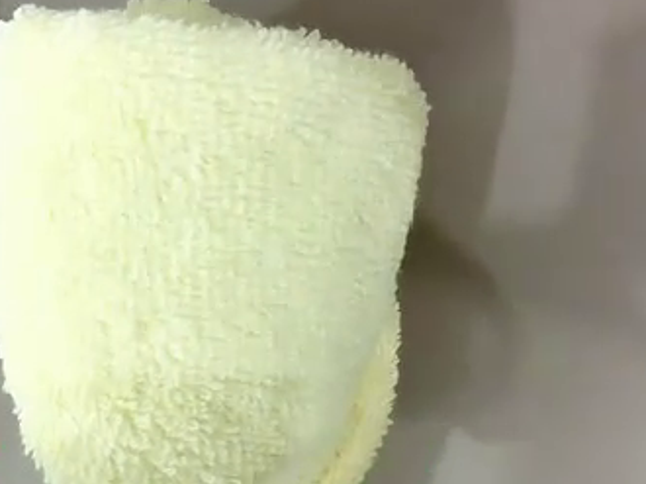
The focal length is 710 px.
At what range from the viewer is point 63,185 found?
91 mm

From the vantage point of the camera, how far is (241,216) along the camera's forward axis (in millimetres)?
91

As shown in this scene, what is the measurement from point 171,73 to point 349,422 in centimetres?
5.8

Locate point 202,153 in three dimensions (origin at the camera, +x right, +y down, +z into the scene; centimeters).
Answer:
(-1.5, -1.1, 8.9)

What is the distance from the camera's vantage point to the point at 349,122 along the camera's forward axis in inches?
3.65

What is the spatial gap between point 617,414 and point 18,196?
0.446 ft

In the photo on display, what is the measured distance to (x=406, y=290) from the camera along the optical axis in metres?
0.164

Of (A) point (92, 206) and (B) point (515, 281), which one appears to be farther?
(B) point (515, 281)

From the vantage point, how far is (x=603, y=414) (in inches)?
6.11

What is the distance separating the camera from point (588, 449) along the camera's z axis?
6.22 inches

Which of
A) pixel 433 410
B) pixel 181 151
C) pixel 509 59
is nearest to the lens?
pixel 181 151

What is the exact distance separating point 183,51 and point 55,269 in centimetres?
3.5

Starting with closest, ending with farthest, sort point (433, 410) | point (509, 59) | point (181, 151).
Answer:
1. point (181, 151)
2. point (509, 59)
3. point (433, 410)

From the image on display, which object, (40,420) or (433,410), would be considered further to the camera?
(433,410)

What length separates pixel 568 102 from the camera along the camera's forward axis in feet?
0.468

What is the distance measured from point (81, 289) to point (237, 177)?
1.05 inches

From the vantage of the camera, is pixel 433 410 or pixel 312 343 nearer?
pixel 312 343

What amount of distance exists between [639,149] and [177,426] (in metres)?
0.108

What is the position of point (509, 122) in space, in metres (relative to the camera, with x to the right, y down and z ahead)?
(0.040, -0.025, 0.148)

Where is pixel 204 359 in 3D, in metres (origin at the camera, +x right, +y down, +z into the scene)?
(-0.016, 0.016, 0.094)

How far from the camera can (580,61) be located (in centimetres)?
14.0

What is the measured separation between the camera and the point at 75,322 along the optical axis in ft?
0.307
